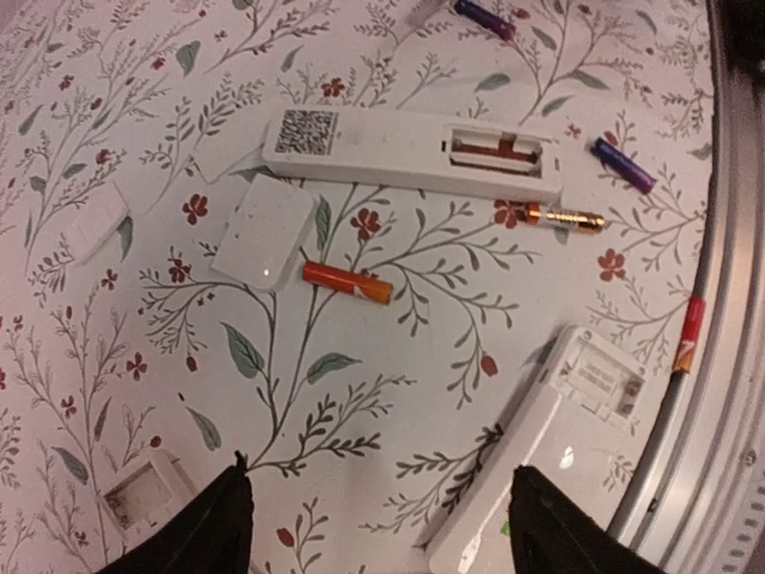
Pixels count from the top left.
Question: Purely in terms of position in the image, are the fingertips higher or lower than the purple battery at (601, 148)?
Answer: Lower

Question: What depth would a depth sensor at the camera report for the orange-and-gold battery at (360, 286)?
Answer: Around 187 millimeters

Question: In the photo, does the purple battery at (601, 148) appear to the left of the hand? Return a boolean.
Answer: False

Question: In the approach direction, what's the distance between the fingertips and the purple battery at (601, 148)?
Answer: Around 148 millimeters

